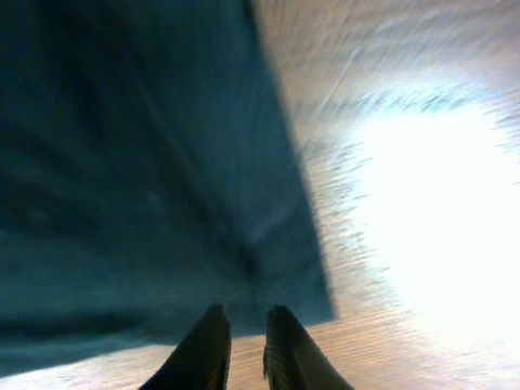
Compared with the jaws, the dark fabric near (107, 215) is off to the left.
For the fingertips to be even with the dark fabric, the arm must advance 1.3 centimetres.
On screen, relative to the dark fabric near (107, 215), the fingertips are lower.
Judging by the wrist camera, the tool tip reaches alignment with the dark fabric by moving up.
